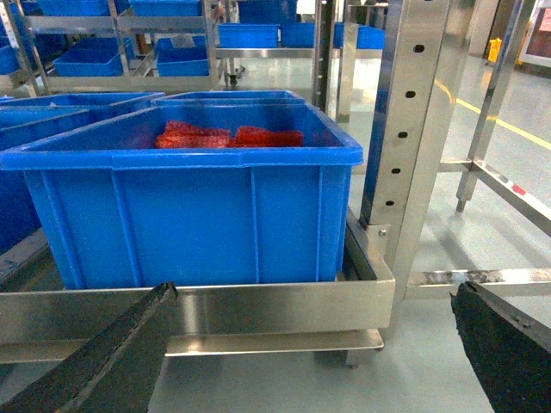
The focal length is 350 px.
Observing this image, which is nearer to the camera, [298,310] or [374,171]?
[298,310]

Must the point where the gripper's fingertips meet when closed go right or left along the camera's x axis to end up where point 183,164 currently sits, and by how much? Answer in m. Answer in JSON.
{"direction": "left", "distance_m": 0.098}

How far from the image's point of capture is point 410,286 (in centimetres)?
62.6

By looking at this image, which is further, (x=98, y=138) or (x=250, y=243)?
(x=98, y=138)

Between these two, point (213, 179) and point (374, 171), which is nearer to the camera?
point (213, 179)

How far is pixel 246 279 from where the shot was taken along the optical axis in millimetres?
385

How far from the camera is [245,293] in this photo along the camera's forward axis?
0.374 meters

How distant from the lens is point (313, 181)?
13.31 inches

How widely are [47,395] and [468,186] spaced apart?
131.5 centimetres

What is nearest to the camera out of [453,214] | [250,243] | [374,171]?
[250,243]

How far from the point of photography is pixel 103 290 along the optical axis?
0.359 meters

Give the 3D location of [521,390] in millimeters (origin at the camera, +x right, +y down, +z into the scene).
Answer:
(54, 40, 77)

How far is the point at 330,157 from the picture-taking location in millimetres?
322

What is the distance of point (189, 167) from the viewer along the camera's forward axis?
1.033 ft

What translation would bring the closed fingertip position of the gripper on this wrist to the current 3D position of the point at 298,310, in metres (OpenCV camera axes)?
(0.009, 0.086, 0.284)

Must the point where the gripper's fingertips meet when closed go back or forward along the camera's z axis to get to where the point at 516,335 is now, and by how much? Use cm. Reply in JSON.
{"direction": "back", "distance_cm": 2.3}

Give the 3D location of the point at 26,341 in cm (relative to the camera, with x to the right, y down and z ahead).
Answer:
(-27.5, 13.8, 37.1)

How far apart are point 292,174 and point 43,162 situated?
22.8cm

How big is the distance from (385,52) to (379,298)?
0.949 ft

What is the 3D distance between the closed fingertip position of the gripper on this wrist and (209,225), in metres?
0.264

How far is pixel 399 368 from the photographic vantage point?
690mm

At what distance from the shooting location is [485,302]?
0.090 m

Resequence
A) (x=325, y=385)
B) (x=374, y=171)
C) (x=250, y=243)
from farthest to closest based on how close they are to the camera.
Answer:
(x=325, y=385) > (x=374, y=171) > (x=250, y=243)

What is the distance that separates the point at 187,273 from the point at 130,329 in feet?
1.019

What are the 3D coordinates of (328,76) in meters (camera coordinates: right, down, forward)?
(0.133, -0.391, 0.985)

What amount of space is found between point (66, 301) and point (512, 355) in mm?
400

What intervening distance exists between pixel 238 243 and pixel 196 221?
49mm
